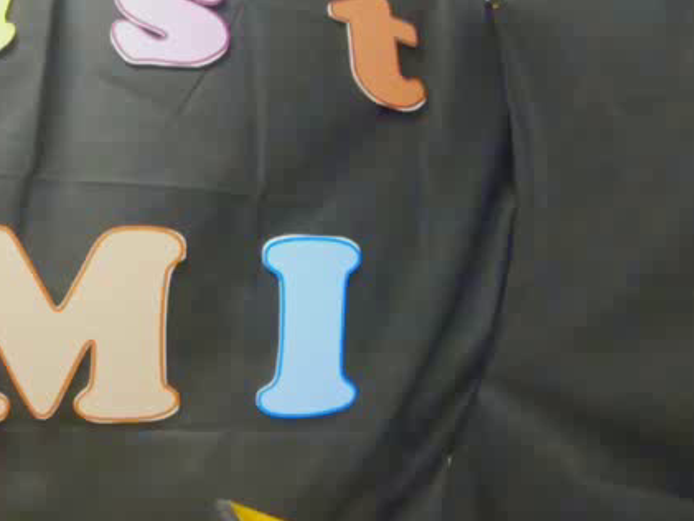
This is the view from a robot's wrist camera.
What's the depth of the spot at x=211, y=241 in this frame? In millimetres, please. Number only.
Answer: 749
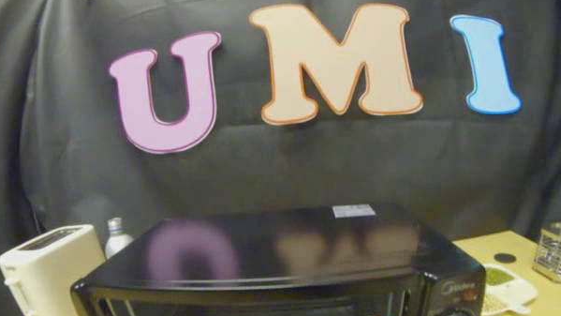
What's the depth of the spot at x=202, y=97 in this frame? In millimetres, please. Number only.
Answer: 657
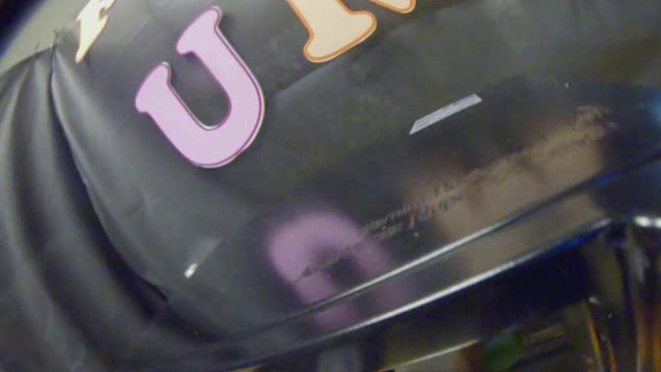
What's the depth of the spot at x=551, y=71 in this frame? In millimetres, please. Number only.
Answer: 400
